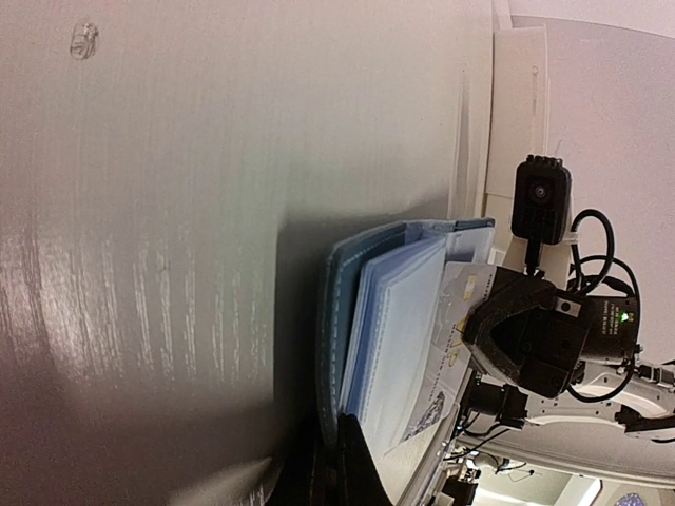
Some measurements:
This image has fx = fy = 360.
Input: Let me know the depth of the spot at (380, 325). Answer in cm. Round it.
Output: approximately 9 cm
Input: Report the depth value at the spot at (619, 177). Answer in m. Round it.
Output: approximately 0.57 m
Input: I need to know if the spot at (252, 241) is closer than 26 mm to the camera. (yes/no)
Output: no
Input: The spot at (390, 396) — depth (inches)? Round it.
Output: approximately 4 in
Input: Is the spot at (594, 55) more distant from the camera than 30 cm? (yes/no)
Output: yes
